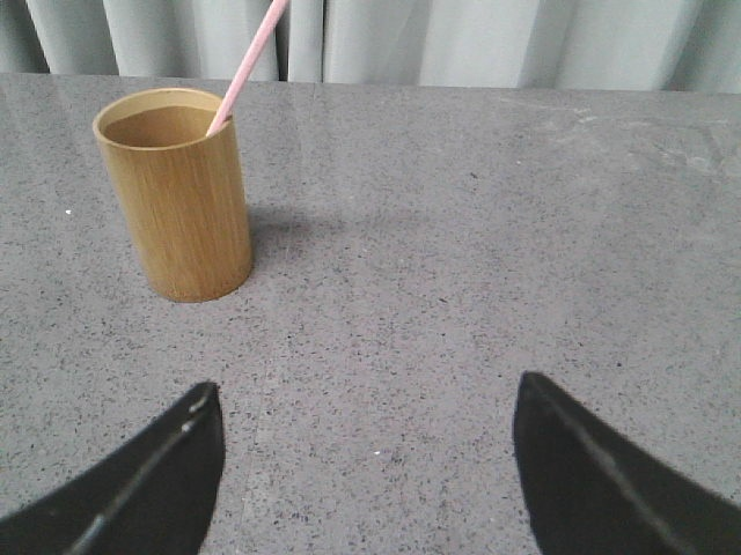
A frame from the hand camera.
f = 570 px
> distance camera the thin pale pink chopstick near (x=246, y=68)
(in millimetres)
333 mm
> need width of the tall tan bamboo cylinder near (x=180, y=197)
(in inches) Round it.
3 in
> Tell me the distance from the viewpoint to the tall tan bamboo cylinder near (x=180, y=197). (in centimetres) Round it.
35 cm
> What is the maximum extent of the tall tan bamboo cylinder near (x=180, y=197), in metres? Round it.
0.15 m
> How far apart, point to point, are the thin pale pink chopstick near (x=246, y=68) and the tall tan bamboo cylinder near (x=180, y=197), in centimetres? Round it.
9 cm
